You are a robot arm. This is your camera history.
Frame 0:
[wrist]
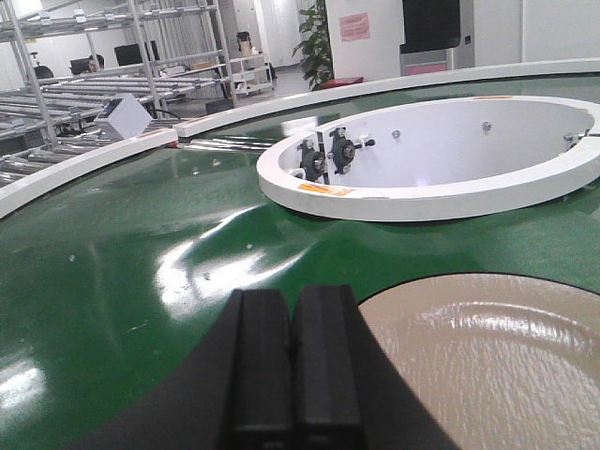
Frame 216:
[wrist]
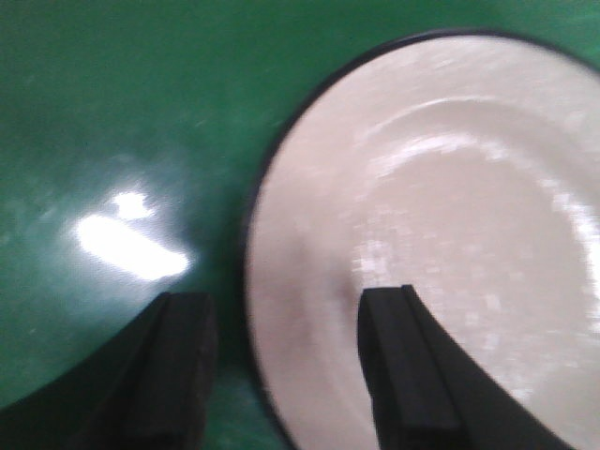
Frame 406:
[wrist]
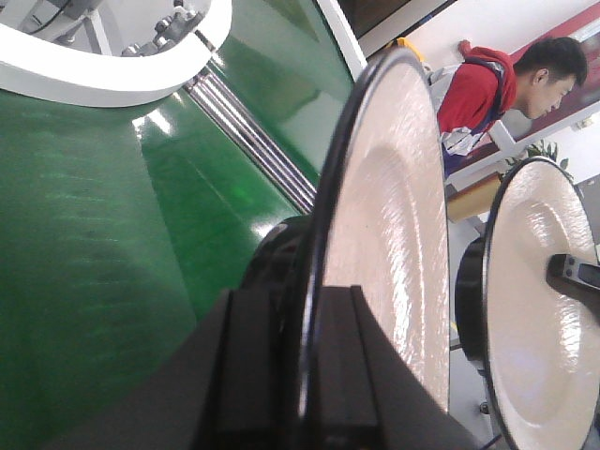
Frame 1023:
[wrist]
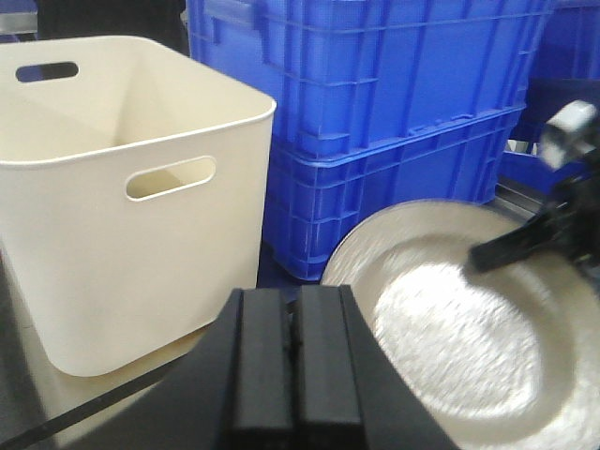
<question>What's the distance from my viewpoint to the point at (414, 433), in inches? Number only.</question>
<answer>2.7</answer>
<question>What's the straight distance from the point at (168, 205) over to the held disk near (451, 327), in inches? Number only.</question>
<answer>9.2</answer>
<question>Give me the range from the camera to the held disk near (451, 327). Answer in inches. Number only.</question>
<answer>13.6</answer>
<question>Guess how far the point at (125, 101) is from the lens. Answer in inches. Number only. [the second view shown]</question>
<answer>8.7</answer>
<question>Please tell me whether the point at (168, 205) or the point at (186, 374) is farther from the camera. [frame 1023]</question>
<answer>point at (168, 205)</answer>
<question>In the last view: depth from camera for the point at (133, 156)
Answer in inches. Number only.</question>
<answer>12.4</answer>
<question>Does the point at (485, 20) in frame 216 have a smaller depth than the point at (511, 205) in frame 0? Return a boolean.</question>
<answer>true</answer>
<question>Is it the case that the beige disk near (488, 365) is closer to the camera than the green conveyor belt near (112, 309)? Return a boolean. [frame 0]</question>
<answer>true</answer>
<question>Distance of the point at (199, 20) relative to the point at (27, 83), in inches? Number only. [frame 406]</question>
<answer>11.8</answer>
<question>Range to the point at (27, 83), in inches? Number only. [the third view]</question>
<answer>15.2</answer>
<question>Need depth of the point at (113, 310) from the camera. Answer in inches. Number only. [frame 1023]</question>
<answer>15.4</answer>
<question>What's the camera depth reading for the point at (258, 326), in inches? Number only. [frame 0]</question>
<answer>4.0</answer>
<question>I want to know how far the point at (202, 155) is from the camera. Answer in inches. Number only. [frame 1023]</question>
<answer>13.7</answer>
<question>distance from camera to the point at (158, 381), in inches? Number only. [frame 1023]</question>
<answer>15.9</answer>
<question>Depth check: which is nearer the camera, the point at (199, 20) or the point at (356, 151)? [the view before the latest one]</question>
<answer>point at (356, 151)</answer>
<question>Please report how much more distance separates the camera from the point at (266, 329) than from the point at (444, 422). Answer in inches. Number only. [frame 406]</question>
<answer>0.9</answer>
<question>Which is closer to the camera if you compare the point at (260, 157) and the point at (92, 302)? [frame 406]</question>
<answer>point at (92, 302)</answer>
